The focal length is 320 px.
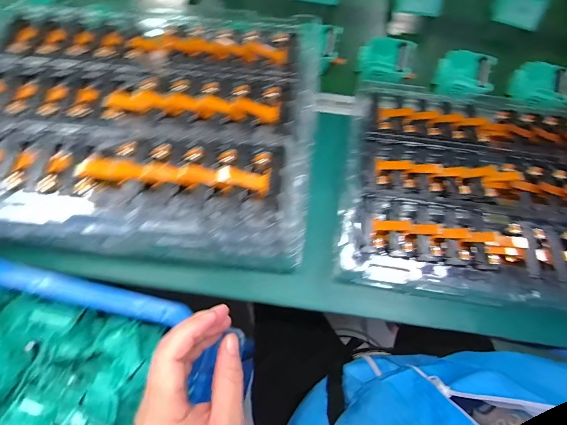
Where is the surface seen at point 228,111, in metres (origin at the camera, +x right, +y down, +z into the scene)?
(-0.056, -0.105, 0.338)

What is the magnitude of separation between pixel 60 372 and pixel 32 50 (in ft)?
1.53

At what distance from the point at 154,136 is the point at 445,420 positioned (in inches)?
14.20

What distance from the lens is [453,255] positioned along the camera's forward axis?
0.36 meters

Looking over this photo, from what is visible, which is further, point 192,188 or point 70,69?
point 70,69

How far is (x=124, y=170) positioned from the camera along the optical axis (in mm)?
313

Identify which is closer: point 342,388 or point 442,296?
point 442,296

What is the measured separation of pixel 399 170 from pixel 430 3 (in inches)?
16.69

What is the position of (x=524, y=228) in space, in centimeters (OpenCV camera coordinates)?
(29.2, 1.9, 36.7)

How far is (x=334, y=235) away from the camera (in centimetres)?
42.2

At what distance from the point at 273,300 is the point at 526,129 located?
0.42 metres

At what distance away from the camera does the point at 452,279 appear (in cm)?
37.7

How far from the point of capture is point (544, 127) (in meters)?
0.42

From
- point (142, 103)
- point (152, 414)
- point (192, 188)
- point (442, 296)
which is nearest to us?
point (152, 414)

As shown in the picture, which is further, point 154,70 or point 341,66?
point 341,66

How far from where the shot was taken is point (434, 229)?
0.36m

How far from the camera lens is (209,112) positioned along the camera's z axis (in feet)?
1.11

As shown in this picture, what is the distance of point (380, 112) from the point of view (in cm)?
44.0

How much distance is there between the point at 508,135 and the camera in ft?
1.37

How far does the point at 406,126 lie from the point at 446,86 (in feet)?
0.53

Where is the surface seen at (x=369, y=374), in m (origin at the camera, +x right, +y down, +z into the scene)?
(0.125, 0.233, 0.453)

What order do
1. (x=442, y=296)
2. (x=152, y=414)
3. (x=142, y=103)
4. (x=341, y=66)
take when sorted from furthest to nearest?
(x=341, y=66) > (x=442, y=296) > (x=142, y=103) > (x=152, y=414)

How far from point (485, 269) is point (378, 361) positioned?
218 mm
